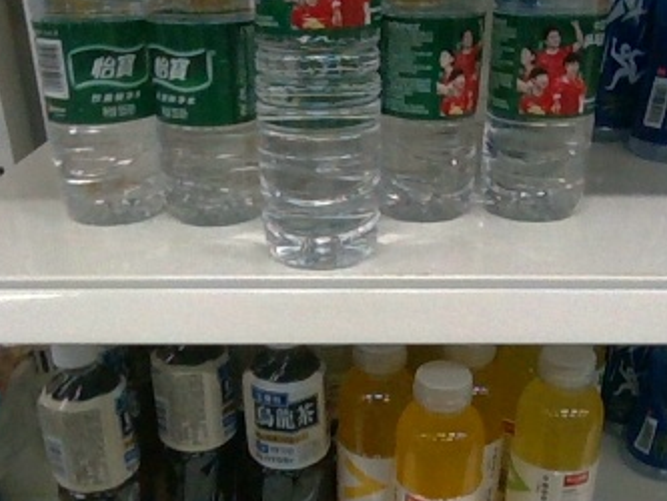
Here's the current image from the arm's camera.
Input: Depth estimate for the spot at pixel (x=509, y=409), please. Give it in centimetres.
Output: Approx. 58.8 centimetres.
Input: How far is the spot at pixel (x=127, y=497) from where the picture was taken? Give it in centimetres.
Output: Approx. 57.1 centimetres.
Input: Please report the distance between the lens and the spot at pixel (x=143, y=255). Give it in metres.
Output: Approx. 0.449 metres.
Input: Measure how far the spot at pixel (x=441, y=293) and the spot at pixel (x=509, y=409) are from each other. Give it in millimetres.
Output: Approx. 221 millimetres.
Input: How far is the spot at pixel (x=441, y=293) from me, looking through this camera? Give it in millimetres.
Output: Approx. 406 millimetres.
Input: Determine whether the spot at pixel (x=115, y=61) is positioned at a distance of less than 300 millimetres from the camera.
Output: Nope.
